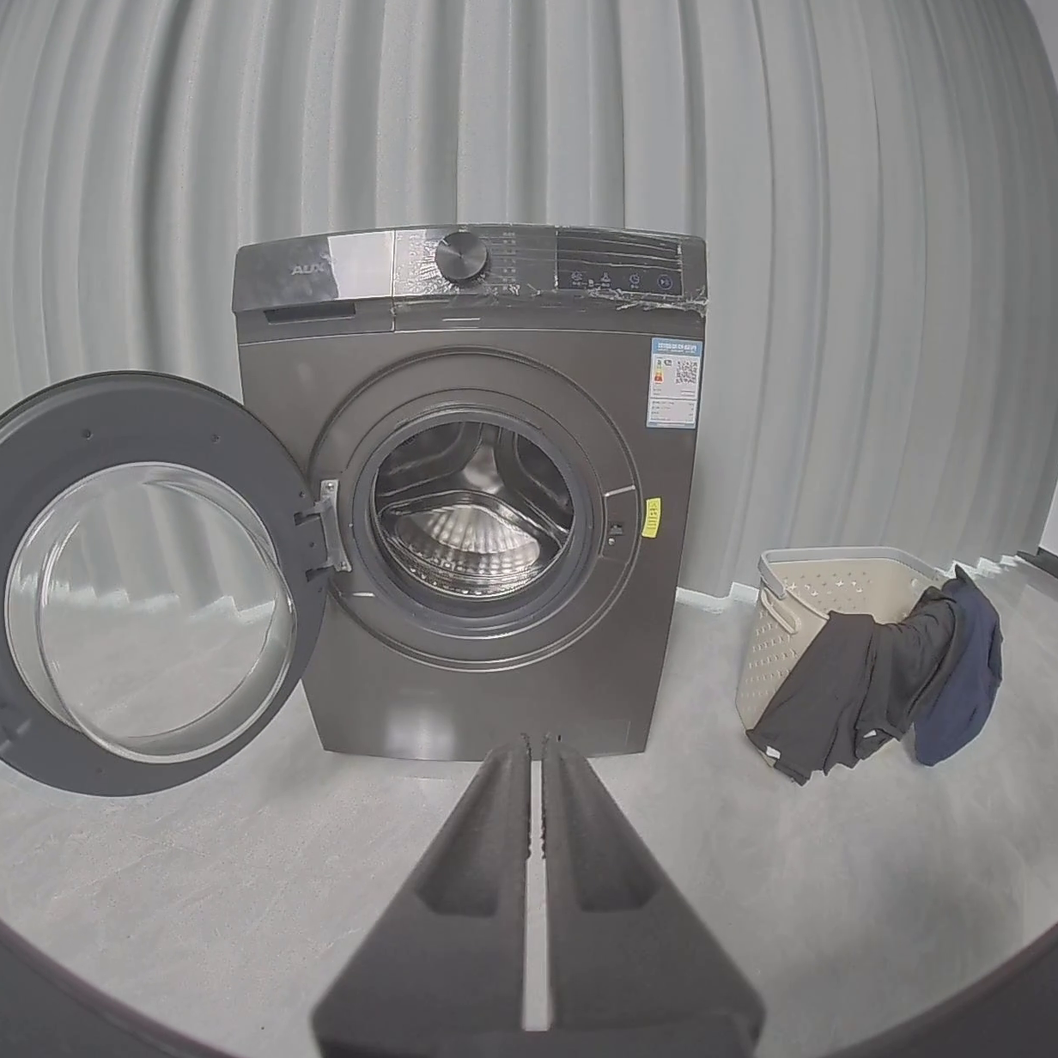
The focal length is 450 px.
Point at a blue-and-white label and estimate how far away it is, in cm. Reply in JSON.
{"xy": [677, 359], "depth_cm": 51.8}
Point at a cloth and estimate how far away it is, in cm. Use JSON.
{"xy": [866, 680], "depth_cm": 53.9}
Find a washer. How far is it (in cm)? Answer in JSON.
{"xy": [495, 364], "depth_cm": 52.1}
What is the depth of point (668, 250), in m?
0.475
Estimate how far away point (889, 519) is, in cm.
129.7
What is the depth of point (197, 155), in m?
0.766
